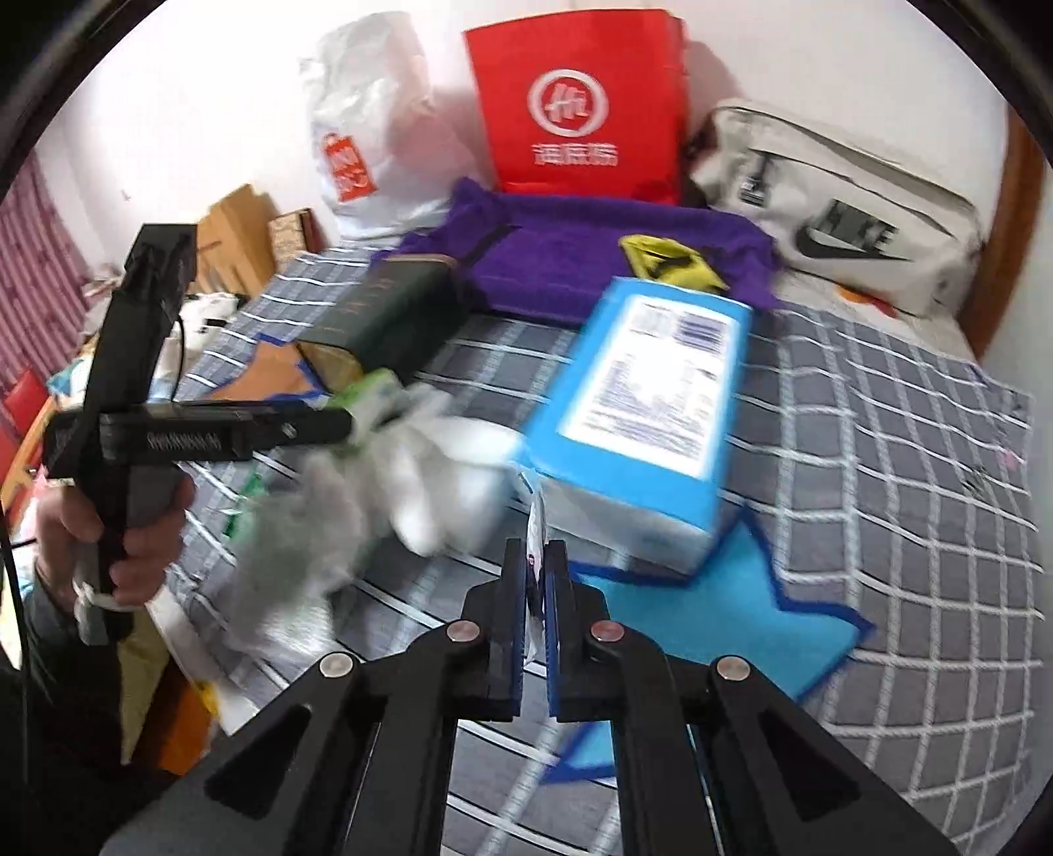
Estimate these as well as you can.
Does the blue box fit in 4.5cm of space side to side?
no

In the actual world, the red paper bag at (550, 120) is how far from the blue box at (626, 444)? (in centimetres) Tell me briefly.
Just about 40.2cm.

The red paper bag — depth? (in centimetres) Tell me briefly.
Maybe 34.1cm.

